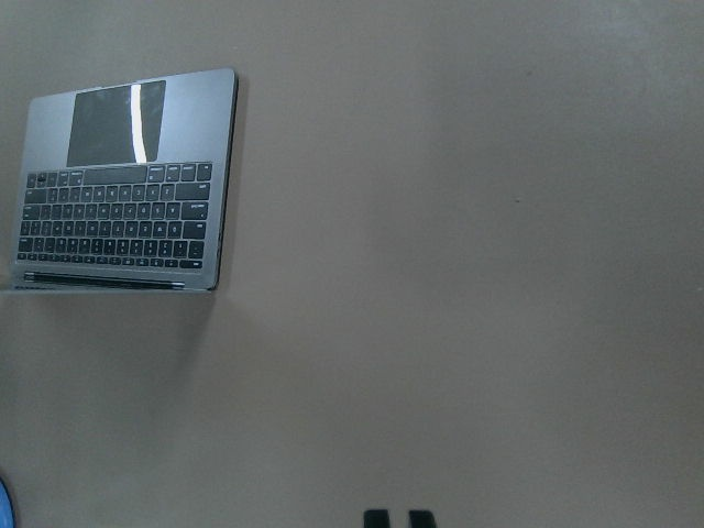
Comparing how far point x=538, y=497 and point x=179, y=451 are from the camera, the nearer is point x=538, y=497.
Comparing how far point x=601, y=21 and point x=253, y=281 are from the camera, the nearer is point x=601, y=21.
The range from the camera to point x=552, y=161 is 14.1 inches.
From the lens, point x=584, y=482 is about 13.0 inches away.
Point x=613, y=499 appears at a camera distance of 12.7 inches.
